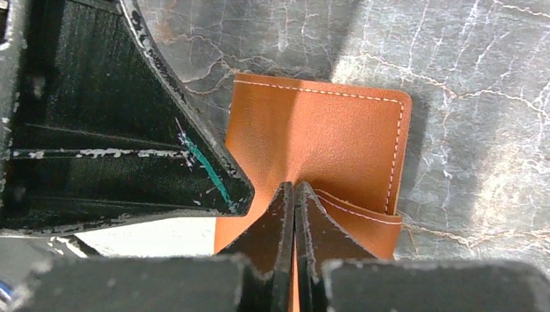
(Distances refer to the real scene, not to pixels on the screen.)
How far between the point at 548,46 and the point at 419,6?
0.154ft

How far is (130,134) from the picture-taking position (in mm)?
114

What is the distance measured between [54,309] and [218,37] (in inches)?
6.35

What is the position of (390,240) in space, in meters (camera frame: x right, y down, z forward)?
(0.043, 0.032, 0.140)

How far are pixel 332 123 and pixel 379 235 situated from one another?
4.6cm

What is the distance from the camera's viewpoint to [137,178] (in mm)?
120

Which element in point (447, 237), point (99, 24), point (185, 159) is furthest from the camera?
point (447, 237)

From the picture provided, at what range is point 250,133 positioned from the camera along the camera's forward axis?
0.161 m

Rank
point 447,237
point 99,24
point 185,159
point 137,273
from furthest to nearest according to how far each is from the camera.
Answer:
point 447,237 > point 185,159 > point 99,24 > point 137,273

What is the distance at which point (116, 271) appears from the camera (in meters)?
0.035

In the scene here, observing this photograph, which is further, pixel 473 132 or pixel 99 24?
pixel 473 132

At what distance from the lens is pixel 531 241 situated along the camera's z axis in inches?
5.25

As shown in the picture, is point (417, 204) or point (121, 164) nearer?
point (121, 164)

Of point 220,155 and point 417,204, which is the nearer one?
point 220,155

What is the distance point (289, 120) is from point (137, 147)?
6.1 cm

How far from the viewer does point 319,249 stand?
0.269 ft

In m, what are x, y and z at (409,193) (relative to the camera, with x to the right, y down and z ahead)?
(0.055, 0.015, 0.150)

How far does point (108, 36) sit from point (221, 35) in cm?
8.4

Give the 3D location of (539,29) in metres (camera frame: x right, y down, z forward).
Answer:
(0.092, -0.044, 0.123)

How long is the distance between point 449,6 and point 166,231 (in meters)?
0.172

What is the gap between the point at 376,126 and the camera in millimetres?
138

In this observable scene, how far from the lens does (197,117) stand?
0.389ft

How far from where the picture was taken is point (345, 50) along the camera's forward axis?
0.154 metres
